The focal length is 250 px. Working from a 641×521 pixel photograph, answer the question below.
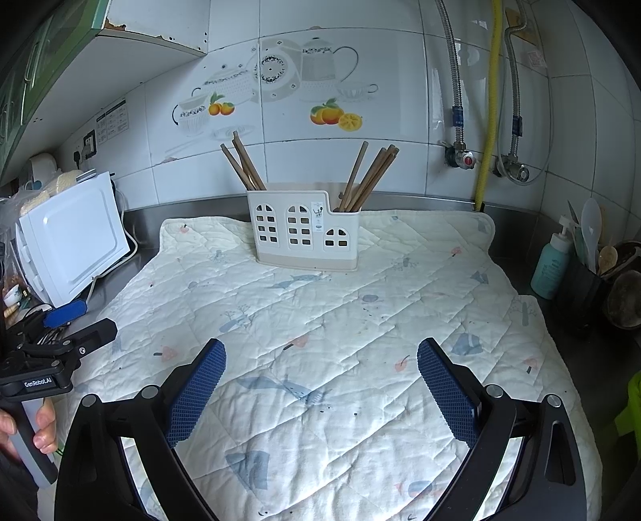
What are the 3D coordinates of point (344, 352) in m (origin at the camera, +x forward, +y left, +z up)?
(0.276, -0.029, -0.092)

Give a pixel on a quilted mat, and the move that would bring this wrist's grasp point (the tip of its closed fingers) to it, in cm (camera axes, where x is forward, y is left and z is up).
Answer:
(341, 329), offset (18.1, -2.6, -3.6)

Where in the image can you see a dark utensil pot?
[581,289]

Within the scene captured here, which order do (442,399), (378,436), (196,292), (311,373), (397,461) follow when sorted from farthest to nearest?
(196,292), (311,373), (378,436), (397,461), (442,399)

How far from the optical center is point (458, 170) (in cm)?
41.9

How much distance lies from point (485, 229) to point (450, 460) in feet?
1.477

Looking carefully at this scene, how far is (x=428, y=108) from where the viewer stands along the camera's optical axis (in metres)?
0.365

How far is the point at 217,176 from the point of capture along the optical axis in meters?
0.497

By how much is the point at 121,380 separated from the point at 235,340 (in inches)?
6.95

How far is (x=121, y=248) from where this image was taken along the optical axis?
1.691ft

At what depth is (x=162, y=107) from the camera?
1.330 ft

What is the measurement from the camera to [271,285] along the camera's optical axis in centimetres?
39.9

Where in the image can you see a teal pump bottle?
[553, 267]

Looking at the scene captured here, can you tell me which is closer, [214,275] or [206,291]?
[206,291]

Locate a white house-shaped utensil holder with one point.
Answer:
(307, 231)

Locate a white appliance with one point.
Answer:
(72, 237)

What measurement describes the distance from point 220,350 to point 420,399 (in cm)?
20.8

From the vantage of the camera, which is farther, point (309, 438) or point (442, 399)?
point (309, 438)

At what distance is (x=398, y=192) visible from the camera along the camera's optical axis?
0.469m

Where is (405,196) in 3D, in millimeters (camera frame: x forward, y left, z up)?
(453, -169, 152)

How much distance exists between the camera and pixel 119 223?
0.494 m

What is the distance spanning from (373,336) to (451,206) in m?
0.326
